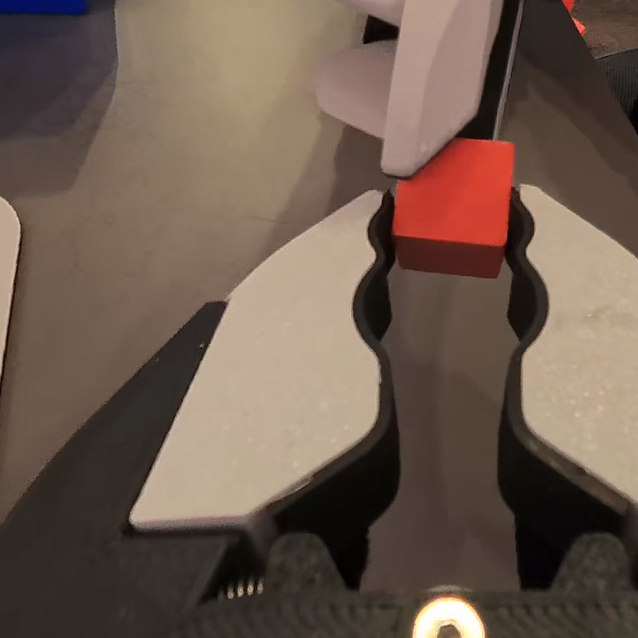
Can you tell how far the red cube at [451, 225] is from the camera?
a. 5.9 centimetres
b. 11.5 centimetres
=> b
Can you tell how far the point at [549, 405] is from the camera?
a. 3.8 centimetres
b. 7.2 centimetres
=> b
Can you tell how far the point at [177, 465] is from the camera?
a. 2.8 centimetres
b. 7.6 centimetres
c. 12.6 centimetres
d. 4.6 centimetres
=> b
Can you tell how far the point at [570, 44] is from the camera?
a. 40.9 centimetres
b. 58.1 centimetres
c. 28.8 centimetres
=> a
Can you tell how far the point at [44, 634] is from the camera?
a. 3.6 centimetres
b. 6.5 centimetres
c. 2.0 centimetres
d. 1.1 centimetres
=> b
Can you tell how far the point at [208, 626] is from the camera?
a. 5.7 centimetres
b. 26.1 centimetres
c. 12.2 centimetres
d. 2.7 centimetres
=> a
